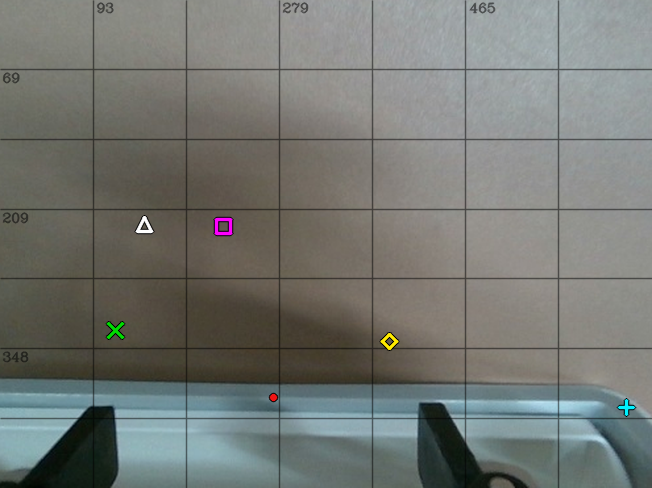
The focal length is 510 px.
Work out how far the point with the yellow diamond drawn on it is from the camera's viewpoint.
roughly 0.198 m
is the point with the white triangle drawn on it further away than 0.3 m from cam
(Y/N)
N
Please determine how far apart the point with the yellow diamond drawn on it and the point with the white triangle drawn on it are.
roughly 0.102 m
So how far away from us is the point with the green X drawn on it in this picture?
roughly 0.201 m
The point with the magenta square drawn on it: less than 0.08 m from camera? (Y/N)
N
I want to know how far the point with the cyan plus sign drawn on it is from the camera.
roughly 0.185 m
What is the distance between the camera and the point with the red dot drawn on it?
roughly 0.188 m
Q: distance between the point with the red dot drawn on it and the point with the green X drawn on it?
roughly 0.069 m
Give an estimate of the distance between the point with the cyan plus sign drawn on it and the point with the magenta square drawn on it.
roughly 0.157 m
